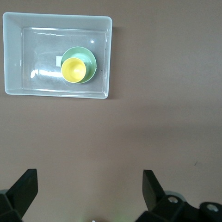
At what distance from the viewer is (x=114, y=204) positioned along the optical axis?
71.4cm

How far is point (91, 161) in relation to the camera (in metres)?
0.683

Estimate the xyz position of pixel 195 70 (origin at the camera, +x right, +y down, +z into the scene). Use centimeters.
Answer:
(29.9, -14.6, 65.4)

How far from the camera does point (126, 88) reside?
2.136ft

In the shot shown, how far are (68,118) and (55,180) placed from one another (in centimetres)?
25.4

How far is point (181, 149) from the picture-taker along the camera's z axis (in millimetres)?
694

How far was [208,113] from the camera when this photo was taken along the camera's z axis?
679 millimetres

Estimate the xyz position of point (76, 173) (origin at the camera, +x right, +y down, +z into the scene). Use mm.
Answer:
(-136, 242, 687)

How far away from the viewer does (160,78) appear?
652 mm

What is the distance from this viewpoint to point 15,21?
0.549m

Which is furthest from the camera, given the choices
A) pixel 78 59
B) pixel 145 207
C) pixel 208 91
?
pixel 145 207

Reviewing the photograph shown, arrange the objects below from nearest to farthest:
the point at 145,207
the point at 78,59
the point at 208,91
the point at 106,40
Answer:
1. the point at 78,59
2. the point at 106,40
3. the point at 208,91
4. the point at 145,207

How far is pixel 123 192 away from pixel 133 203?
0.064 metres

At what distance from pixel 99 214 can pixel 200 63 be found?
2.270 feet

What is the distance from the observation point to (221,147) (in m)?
0.701

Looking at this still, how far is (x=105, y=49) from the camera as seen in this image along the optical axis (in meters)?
0.627

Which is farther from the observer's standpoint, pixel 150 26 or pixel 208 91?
pixel 208 91

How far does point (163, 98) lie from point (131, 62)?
17.1cm

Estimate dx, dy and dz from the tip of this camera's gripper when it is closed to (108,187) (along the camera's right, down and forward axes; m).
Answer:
(0.009, 0.236, 0.539)

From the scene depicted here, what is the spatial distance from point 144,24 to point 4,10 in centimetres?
47.9

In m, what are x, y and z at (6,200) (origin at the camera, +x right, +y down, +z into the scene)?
(-0.061, 0.052, 0.100)

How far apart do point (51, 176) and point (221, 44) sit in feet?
2.597

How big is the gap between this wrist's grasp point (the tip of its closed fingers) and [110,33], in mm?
470

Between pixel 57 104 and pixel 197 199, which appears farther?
pixel 197 199

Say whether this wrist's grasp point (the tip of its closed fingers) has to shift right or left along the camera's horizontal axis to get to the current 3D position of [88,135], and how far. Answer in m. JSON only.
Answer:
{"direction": "left", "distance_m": 0.067}

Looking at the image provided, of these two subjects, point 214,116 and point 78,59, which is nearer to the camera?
point 78,59

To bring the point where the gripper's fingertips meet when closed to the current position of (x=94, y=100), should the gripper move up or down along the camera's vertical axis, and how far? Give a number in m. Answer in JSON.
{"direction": "up", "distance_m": 0.100}
